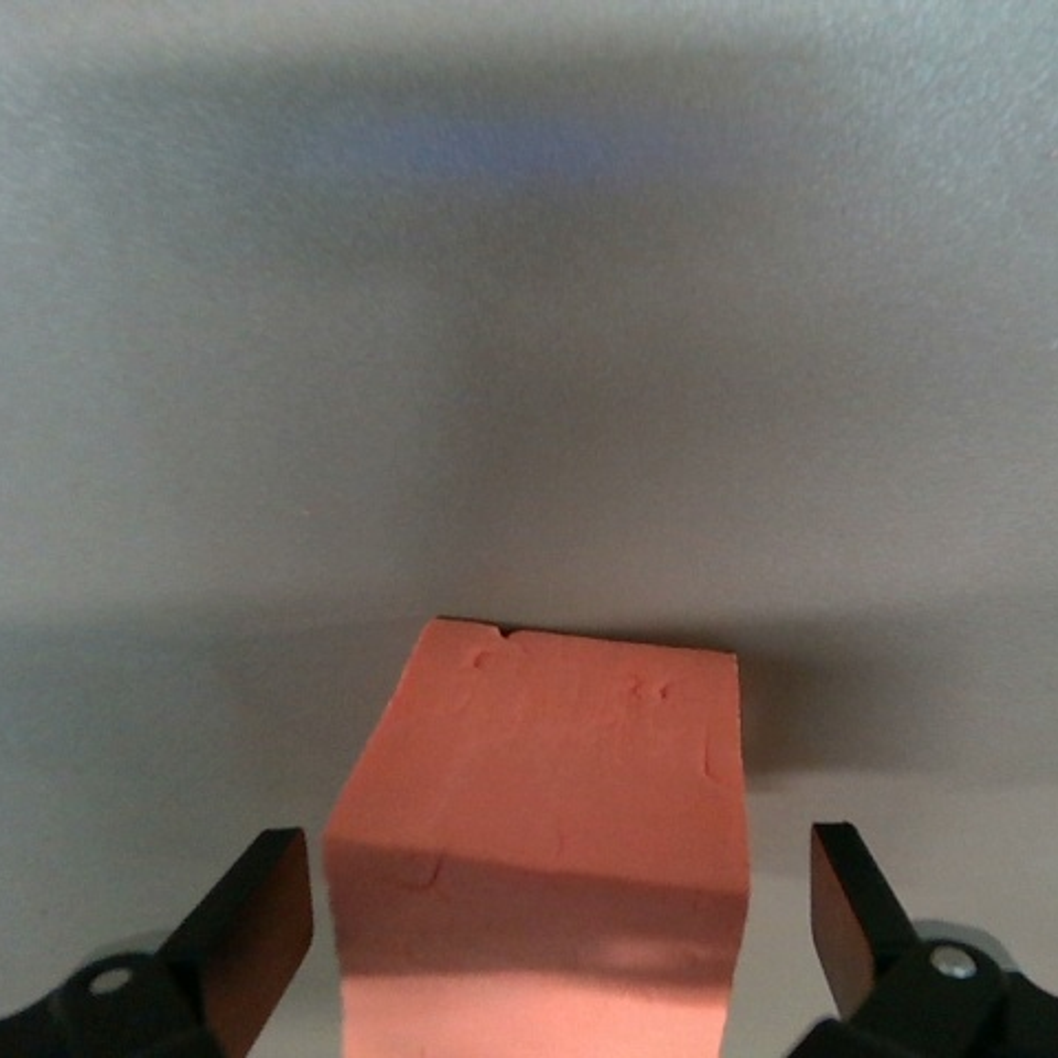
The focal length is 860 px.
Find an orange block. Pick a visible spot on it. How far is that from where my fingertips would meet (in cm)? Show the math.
Where the fingertips would meet: pixel (562, 843), depth ~ 16.4 cm
Orange block: pixel (536, 854), depth ~ 11.7 cm
Ahead = object depth - fingertip depth = 11.7 - 16.4 = -4.7 cm
Right of the fingertips ~ 0.0 cm
Down from the fingertips ~ -1.5 cm
Total distance = sqrt(ahead**2 + right**2 + down**2) = sqrt((-4.7)**2 + 0.0**2 + (-1.5)**2) = 4.9 cm
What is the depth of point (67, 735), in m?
0.185
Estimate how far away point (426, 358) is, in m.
0.141
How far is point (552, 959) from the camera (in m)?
0.121
